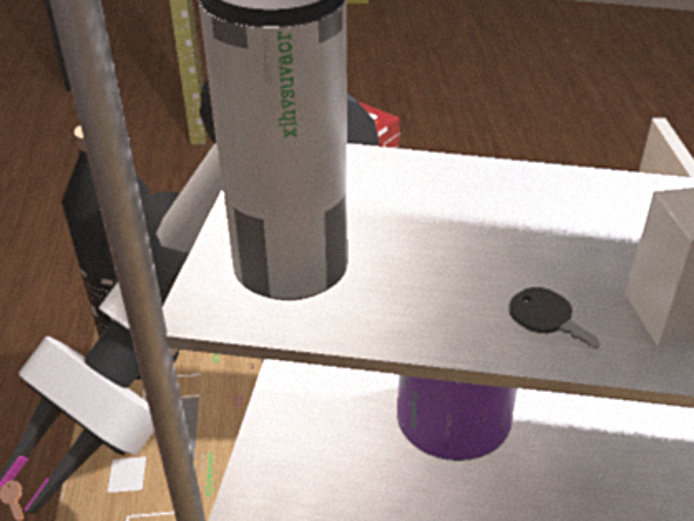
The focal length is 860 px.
The camera sees the point at <651, 135> at a depth of 1292 mm.
Of the two, the key at <547, 314> and the point at <22, 455>, the farther is the point at <22, 455>.
By my estimate, the can at <281, 126> is 328 mm from the camera.
By my estimate, the point at <181, 224> is 740 mm from the camera.
Compared with the point at <435, 354>, the point at <170, 241> is farther from the lens by 393 mm.
Relative to the camera, the point at <236, 385> sits at a depth of 1032 mm.
The direct distance between the key at <547, 314> and the can at <281, 126> works out to 142 mm.
